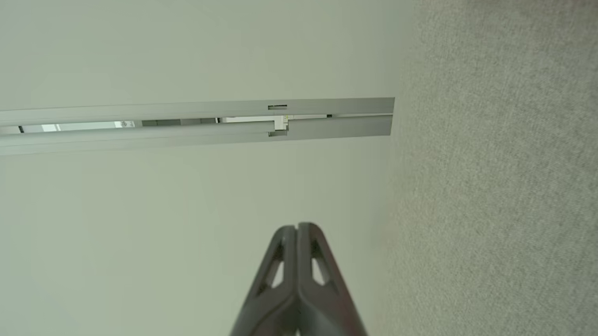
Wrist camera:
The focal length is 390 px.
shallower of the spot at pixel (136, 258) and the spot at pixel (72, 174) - the spot at pixel (72, 174)
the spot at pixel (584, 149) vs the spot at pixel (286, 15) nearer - the spot at pixel (584, 149)
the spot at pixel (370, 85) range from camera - 70.0 centimetres
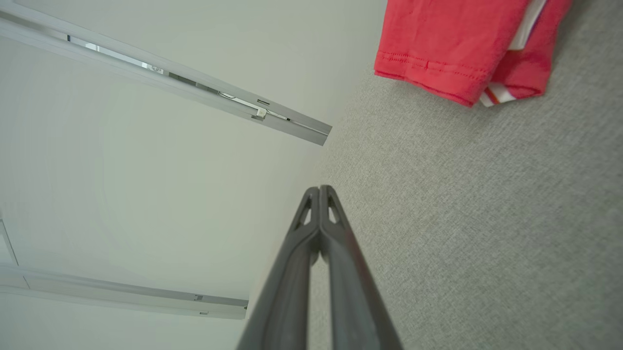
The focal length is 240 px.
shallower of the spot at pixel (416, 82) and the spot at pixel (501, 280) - the spot at pixel (501, 280)
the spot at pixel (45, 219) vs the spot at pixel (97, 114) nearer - the spot at pixel (97, 114)
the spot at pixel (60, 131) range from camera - 61.1 centimetres
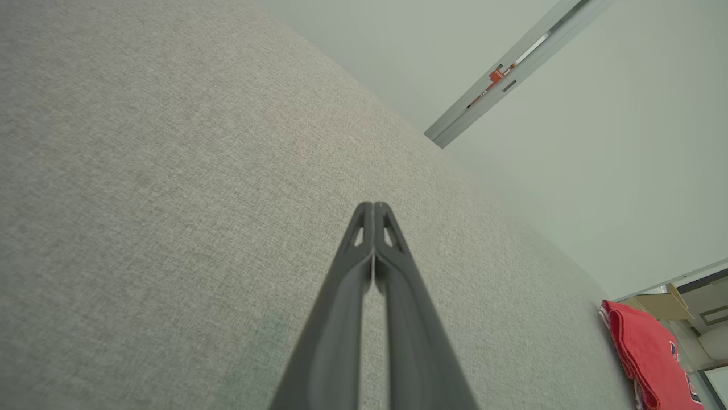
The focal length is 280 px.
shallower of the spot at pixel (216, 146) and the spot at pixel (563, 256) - the spot at pixel (216, 146)
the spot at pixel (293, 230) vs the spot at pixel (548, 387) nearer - the spot at pixel (293, 230)
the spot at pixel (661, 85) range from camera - 59.6 centimetres
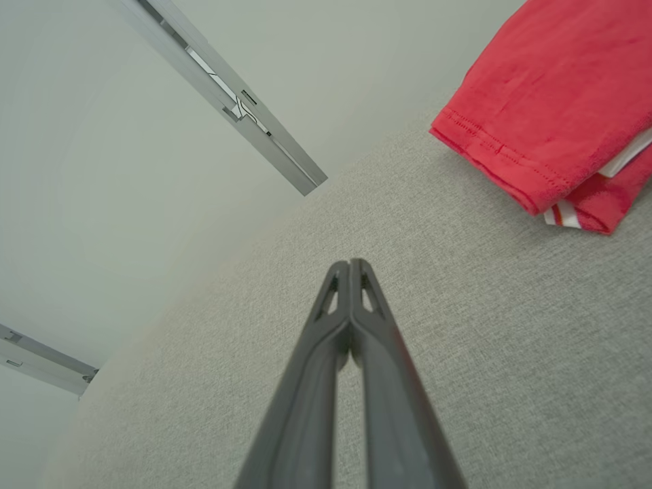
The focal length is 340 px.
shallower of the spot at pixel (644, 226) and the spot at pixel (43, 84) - the spot at pixel (644, 226)
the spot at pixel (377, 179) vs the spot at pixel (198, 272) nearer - the spot at pixel (377, 179)
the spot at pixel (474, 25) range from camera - 59.7 centimetres
